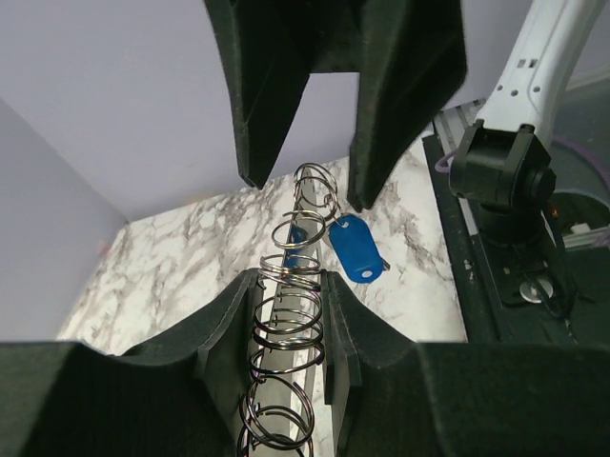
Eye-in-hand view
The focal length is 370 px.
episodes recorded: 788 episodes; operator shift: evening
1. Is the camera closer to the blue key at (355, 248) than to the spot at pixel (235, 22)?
no
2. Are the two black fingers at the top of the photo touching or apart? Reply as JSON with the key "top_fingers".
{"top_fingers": "apart"}
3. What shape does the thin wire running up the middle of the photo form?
A coil or spiral
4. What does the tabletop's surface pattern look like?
White marble with grey veins
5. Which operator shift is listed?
The operator shift listed is evening.
